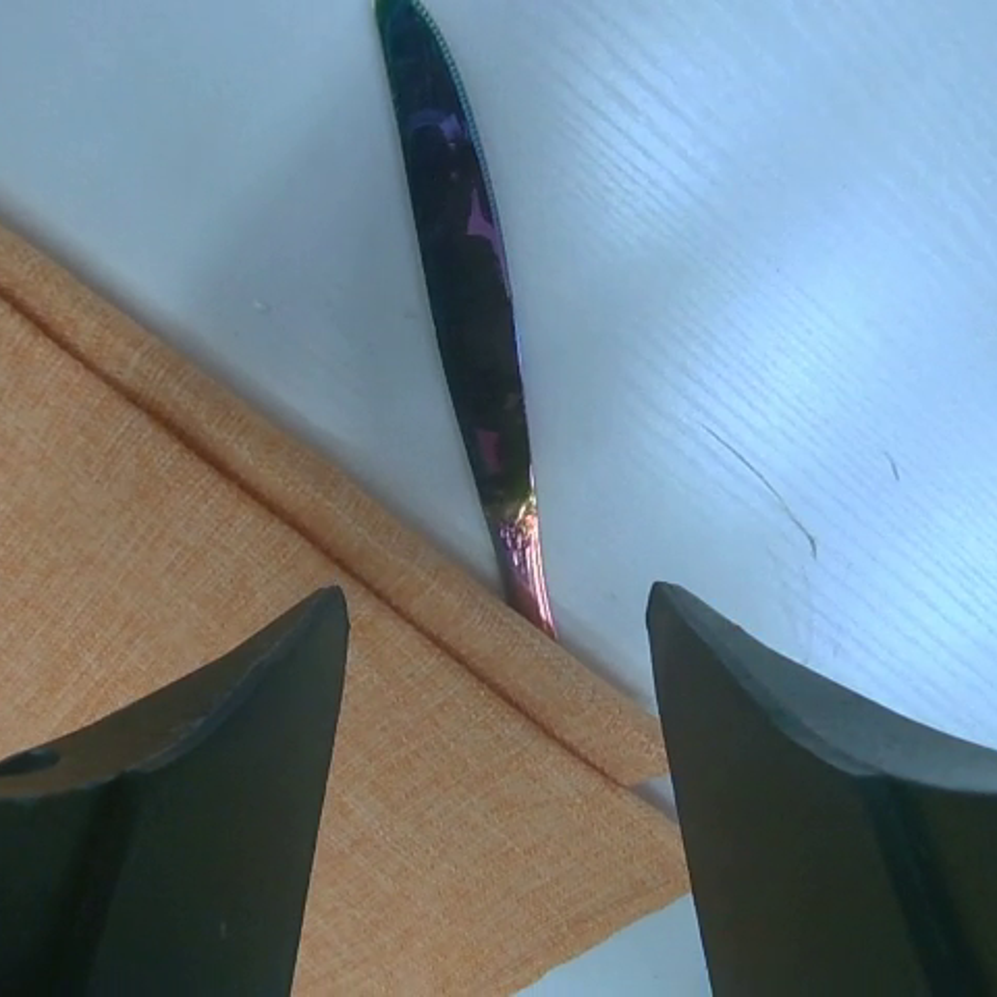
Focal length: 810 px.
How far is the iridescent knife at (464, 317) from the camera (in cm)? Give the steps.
True size ≈ 1.9 cm
Endpoints: (435, 323), (511, 309)
Size in pixels = √((511 − 435)² + (323 − 309)²) = 77 px
Distance = focal length × true size ÷ size in pixels = 810 × 1.9 ÷ 77 = 20.0 cm
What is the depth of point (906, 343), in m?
0.205
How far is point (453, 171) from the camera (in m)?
0.187
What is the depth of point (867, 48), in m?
0.178
